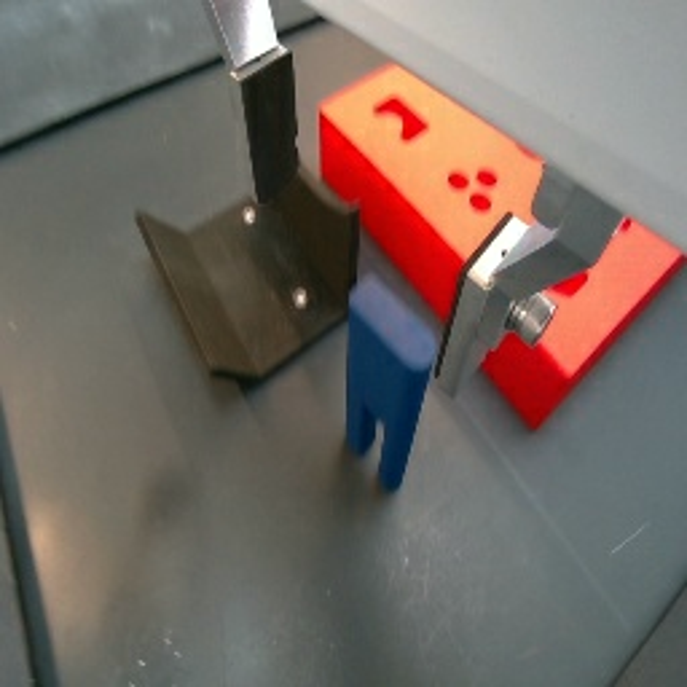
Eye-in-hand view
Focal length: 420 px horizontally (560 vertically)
Between the surface at column 41, row 331 and the surface at column 419, row 371, the object deeper in the scene is the surface at column 41, row 331.
The surface at column 63, row 25 has a depth from the camera of 38.4 cm.
From the lens, the surface at column 513, row 610 is about 21.4 cm away.
In the real scene, the surface at column 173, row 194 and the surface at column 419, row 371 are separated by 27.5 cm, point to point.
Of the pair the surface at column 173, row 194 and the surface at column 562, row 473, the one farther out is the surface at column 173, row 194.
Seen from the camera, the surface at column 301, row 347 lies at a depth of 27.9 cm.
